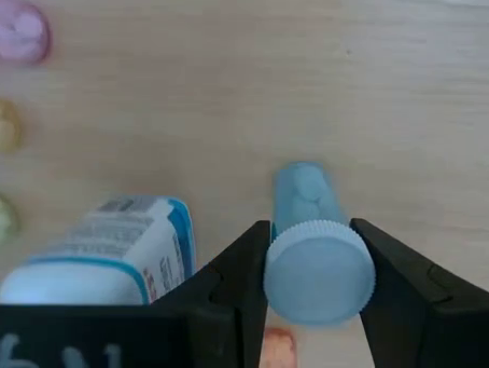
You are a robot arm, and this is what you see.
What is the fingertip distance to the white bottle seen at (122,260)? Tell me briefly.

Around 0.054 m to the white bottle seen at (122,260).

